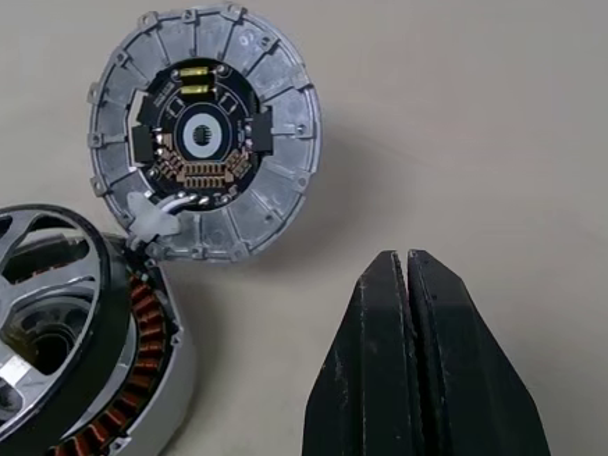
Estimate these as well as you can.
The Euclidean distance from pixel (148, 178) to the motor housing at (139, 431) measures 8.5 centimetres.
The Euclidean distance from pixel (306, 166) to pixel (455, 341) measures 11.2 centimetres.
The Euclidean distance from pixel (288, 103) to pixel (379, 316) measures 11.6 centimetres.
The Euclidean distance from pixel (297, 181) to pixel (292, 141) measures 1.4 centimetres.
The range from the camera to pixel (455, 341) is 7.2 centimetres.
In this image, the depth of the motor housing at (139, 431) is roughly 15.9 centimetres.
